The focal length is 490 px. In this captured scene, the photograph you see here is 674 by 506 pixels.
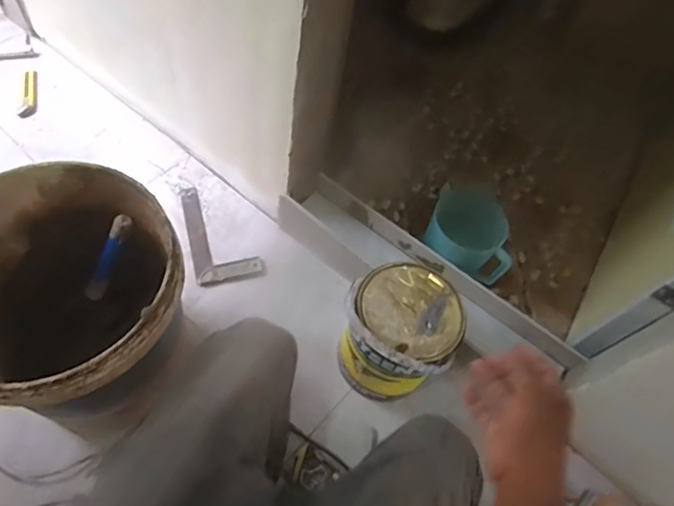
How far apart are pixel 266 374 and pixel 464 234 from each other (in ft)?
1.575

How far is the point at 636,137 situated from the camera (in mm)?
1291

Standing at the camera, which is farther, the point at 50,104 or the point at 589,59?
the point at 589,59

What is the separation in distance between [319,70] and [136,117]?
0.603 metres

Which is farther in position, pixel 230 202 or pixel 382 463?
pixel 230 202

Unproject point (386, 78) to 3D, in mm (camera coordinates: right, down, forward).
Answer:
(115, -414, 1173)

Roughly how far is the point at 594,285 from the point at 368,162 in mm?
520

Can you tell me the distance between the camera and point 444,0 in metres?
1.351

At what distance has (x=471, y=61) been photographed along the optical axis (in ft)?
4.505

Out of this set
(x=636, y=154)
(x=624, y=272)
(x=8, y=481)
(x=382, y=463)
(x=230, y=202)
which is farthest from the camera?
(x=636, y=154)

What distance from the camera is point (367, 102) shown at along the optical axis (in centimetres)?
113.1

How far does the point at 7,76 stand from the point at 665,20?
179.1 cm

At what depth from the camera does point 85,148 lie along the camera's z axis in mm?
1068

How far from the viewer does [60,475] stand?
72.7cm

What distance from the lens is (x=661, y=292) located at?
72.3 cm

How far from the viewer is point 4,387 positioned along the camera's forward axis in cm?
48.1

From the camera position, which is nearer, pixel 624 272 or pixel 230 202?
pixel 624 272

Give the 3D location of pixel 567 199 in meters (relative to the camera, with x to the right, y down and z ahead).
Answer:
(0.523, -0.122, 1.156)

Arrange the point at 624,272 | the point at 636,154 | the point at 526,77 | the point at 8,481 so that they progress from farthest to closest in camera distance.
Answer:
the point at 526,77
the point at 636,154
the point at 624,272
the point at 8,481

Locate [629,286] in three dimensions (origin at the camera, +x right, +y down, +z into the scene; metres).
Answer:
(0.479, 0.055, 0.841)

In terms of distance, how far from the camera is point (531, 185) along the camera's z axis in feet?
3.836

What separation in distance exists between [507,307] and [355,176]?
0.421 metres

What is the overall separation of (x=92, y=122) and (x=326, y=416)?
0.836 metres
